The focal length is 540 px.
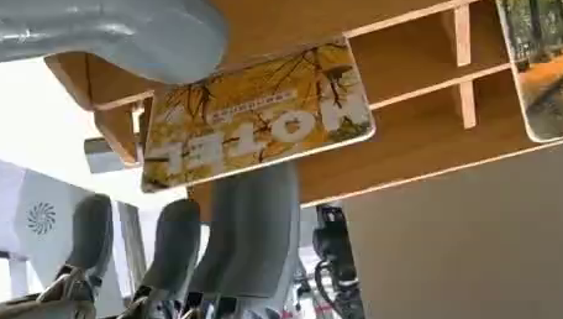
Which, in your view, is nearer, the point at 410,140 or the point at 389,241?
the point at 410,140

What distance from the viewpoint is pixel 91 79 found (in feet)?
0.495

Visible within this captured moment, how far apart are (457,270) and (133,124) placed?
8.97 inches

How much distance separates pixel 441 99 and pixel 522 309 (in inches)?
6.83

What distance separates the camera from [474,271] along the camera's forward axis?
321 millimetres

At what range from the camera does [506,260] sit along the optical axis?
319mm

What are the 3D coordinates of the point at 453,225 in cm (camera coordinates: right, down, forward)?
(10.4, 4.1, 33.9)

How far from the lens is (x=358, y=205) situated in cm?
36.9

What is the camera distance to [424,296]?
0.323 meters

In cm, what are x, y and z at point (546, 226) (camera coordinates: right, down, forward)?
(14.9, 3.9, 32.2)

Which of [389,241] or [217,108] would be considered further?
[389,241]

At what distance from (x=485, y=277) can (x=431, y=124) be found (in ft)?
0.558

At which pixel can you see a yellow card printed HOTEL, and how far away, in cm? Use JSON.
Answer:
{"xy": [256, 115], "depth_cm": 13.1}

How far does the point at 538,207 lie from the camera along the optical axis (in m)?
0.329

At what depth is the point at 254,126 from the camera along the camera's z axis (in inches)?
5.09

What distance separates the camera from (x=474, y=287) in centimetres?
31.6

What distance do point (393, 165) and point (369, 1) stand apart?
60 millimetres

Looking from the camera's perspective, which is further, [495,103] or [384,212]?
[384,212]
